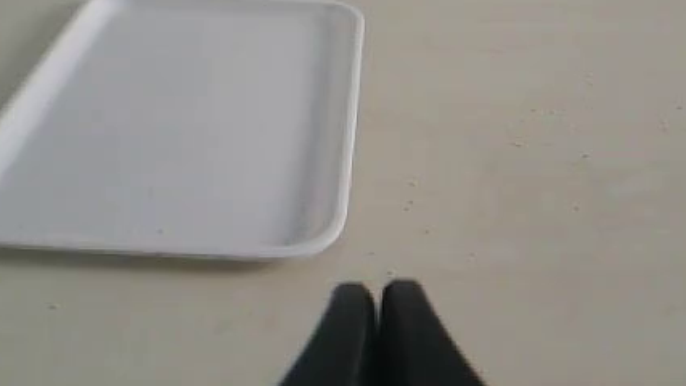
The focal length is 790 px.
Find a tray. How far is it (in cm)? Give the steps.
Pixel: (182, 124)
Edge pixels: (1, 113), (354, 134)
Size in pixels = √((354 − 1)² + (134 − 113)²) = 354 px
Physical size ≈ 19.8 cm
Depth = focal length × physical size ÷ size in pixels = 790 × 19.8 ÷ 354 = 44.2 cm
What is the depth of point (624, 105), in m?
0.50
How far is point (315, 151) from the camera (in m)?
0.44
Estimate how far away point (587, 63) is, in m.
0.54
